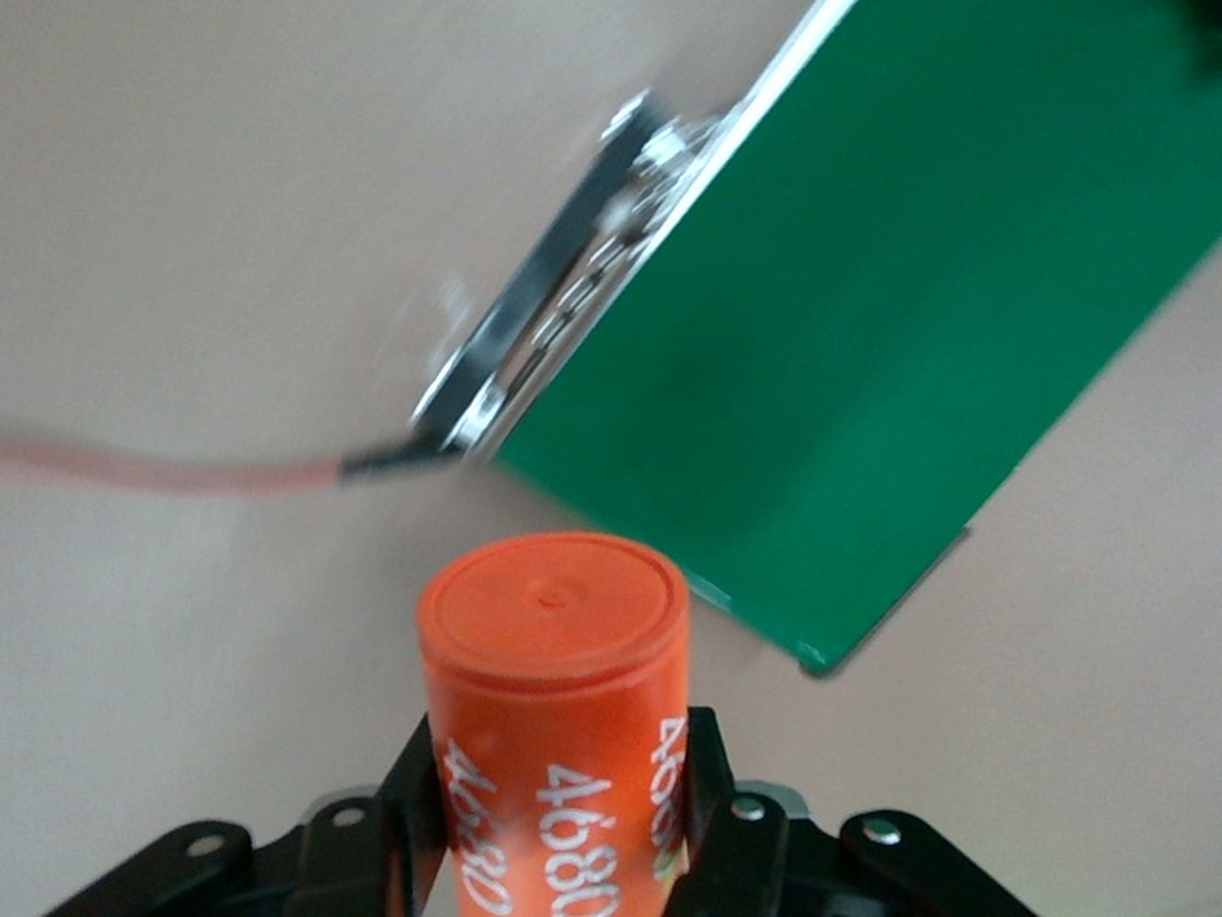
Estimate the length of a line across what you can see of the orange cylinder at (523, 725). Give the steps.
Actual size ≈ 4.2 cm
Endpoints: (430, 725), (686, 725)
Size in pixels = 686 − 430 = 256 px
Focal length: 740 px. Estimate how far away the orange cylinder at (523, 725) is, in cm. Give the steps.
Depth = focal length × actual size / size in pixels = 740 × 4.2 / 256 = 12.1 cm
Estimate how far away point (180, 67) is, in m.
0.239
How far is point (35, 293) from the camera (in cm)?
25.5
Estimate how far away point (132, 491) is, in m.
0.283
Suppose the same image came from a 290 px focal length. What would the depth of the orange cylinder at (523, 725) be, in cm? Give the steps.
Depth = focal length × actual size / size in pixels = 290 × 4.2 / 256 = 4.8 cm
